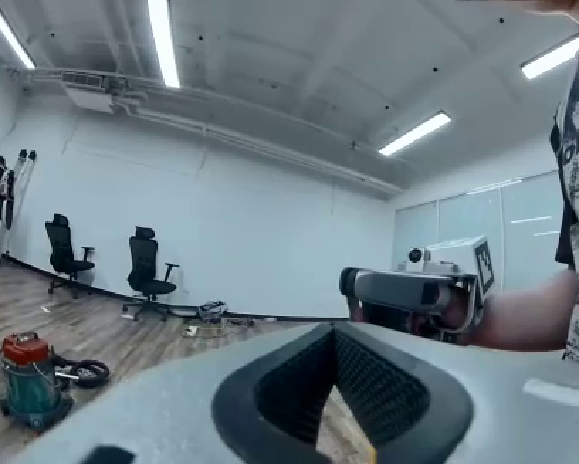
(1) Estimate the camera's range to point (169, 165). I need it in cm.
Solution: Around 340.0cm
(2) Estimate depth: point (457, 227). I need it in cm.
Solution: Around 269.0cm
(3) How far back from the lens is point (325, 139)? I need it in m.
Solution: Around 4.007m
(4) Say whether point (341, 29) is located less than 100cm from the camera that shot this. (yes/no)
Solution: No
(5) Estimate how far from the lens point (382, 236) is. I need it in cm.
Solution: Around 434.6cm
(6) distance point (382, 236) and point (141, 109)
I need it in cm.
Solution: Around 504.0cm
